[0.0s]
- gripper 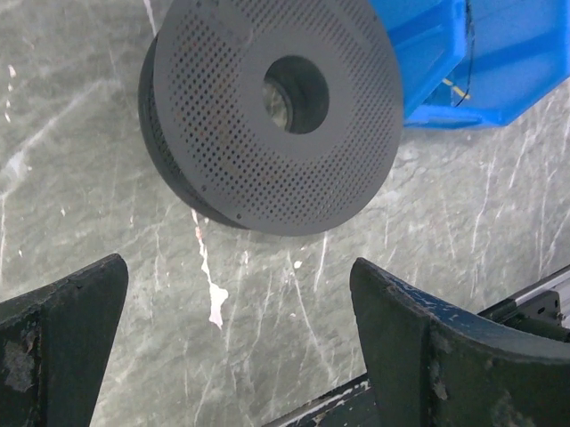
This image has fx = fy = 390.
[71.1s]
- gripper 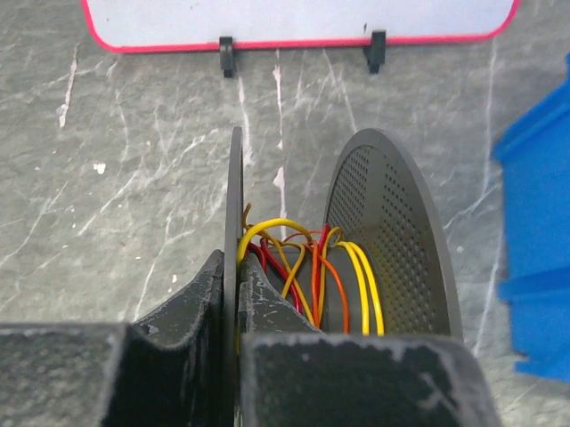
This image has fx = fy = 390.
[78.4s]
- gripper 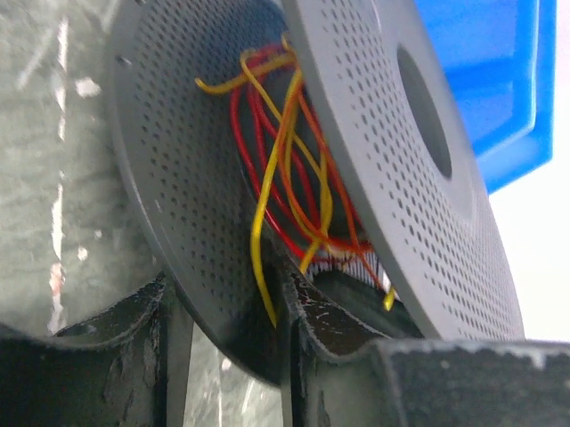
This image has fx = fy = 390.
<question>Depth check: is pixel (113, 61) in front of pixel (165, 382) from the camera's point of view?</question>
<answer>No.</answer>
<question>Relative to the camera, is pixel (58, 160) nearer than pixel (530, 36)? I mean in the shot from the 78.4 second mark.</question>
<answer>Yes.</answer>
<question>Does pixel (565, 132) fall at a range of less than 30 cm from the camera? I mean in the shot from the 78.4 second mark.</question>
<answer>No.</answer>
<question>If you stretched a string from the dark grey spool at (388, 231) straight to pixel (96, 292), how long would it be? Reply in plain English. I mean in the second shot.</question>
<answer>Straight-line distance, the dark grey spool at (388, 231) to pixel (96, 292): 28.1 cm.</answer>
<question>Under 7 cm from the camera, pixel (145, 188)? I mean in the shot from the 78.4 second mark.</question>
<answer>No.</answer>
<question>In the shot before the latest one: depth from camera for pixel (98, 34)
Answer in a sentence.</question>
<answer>Pixel (98, 34) appears at a camera distance of 37.4 cm.</answer>
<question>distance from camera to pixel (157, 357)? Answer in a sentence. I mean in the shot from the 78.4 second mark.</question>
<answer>The distance between the camera and pixel (157, 357) comes out to 8.0 cm.</answer>
